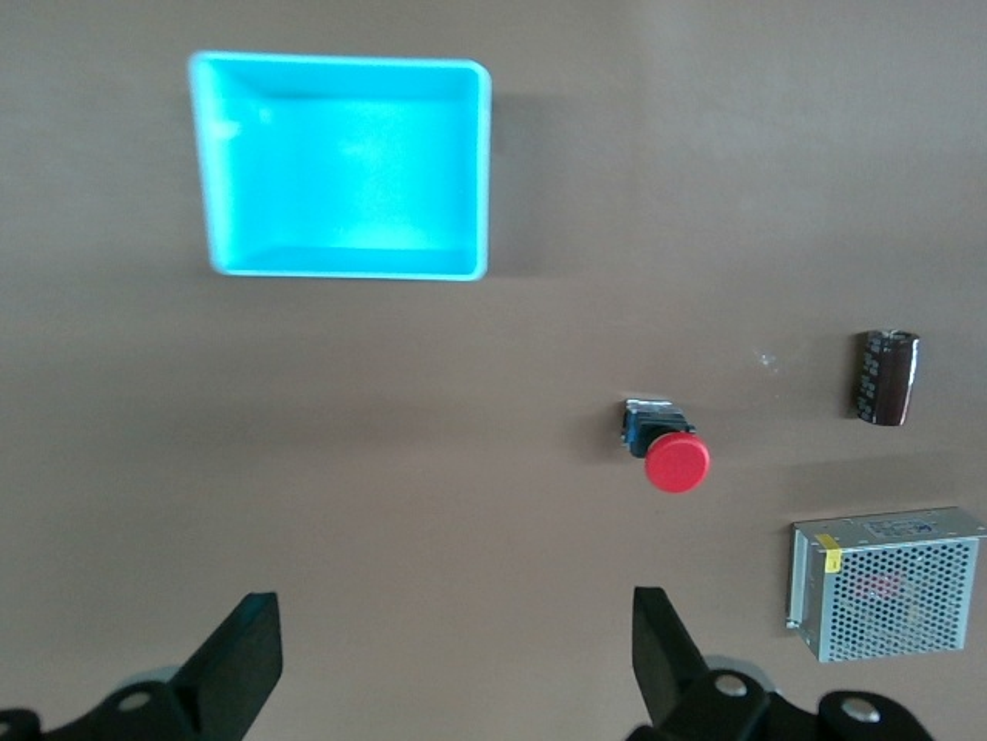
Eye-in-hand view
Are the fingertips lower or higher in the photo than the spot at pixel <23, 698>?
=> Higher
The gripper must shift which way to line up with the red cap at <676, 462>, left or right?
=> Right
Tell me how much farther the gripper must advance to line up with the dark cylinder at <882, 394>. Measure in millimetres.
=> 238 mm
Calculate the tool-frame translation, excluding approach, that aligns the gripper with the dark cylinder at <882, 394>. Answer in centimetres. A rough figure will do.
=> Right: 27 cm, up: 3 cm
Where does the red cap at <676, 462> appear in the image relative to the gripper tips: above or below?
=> Above
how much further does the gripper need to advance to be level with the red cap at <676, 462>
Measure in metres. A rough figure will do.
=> 0.19 m
